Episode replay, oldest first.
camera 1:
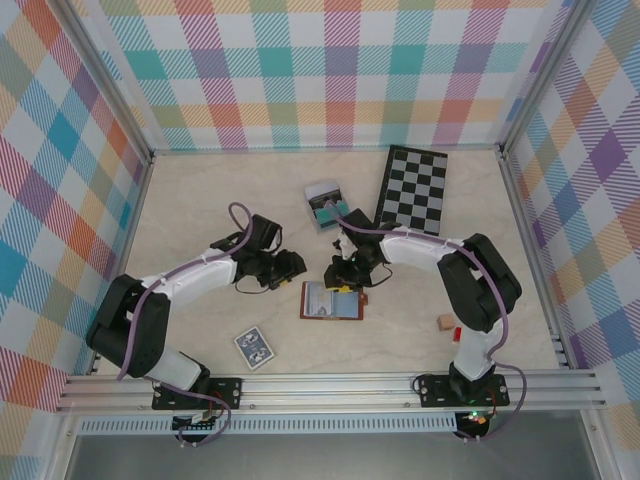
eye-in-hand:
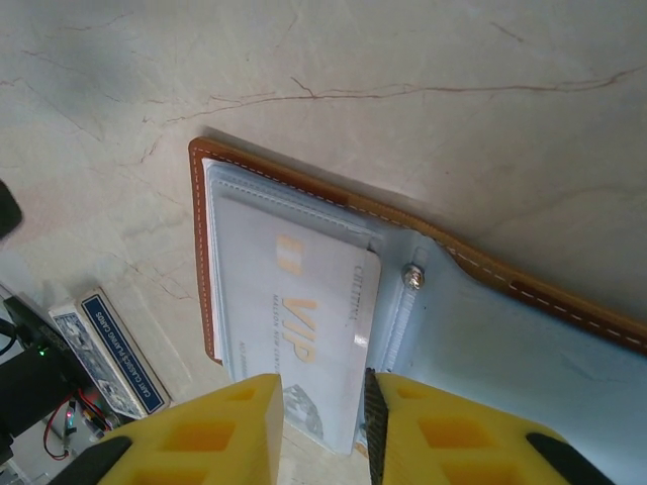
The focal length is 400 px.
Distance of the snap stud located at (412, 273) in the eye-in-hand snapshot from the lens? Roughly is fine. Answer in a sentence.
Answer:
The camera is 93 mm from the snap stud located at (412, 273) in the eye-in-hand snapshot.
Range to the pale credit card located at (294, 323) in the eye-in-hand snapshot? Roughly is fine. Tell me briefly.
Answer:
Maybe 123 mm.
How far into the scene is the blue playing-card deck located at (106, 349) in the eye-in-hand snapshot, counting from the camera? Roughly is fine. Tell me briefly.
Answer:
Close to 243 mm.
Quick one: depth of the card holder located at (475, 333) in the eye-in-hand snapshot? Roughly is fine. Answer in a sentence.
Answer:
The card holder located at (475, 333) in the eye-in-hand snapshot sits about 93 mm away.
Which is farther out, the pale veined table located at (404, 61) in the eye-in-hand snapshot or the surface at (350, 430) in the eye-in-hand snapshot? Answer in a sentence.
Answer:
I think the surface at (350, 430) in the eye-in-hand snapshot.
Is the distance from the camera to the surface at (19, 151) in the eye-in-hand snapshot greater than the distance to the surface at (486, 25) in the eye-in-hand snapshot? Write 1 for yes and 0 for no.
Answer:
1
